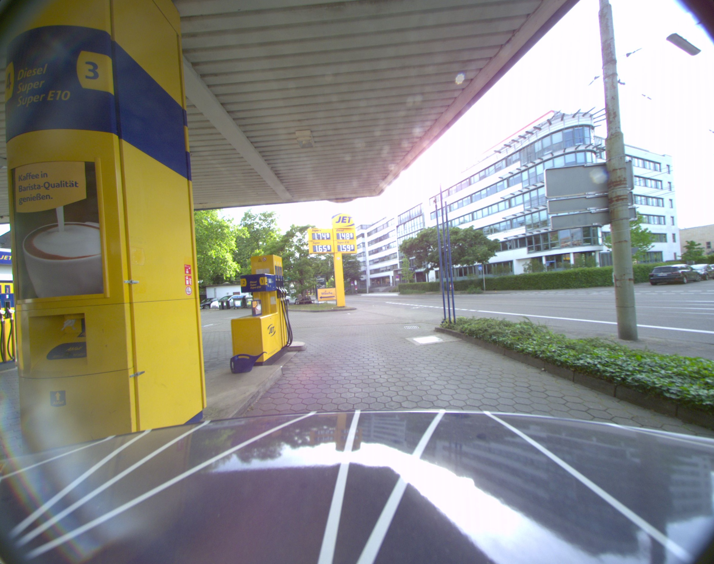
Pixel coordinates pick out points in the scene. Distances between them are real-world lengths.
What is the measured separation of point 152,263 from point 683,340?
1109cm

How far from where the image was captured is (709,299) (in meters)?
12.5

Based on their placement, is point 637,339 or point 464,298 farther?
point 464,298

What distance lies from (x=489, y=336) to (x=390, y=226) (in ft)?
217

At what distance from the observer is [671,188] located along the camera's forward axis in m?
45.4

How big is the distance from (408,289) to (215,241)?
31396mm

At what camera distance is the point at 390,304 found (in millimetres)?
24006

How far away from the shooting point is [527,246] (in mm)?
35366

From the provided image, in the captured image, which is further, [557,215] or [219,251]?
[219,251]

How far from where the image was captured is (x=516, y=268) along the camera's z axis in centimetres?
3702

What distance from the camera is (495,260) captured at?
40.2 metres

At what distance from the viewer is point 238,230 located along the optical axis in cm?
4083

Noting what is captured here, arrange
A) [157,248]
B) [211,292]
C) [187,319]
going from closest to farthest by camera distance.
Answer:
[157,248], [187,319], [211,292]

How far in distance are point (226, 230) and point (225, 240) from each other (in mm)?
1869

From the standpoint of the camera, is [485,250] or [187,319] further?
[485,250]

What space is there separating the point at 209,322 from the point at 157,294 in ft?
54.8

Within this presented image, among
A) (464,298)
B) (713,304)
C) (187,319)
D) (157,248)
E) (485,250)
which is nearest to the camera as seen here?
(157,248)

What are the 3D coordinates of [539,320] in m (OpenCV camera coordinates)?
(7.63, 1.50, 10.57)

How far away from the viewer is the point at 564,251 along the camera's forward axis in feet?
103

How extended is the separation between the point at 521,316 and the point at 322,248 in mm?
14353

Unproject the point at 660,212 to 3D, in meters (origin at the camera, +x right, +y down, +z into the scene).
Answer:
(52.55, -12.57, 43.56)

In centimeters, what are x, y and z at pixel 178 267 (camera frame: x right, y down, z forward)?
(-184, -18, 257)

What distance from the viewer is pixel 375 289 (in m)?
71.3
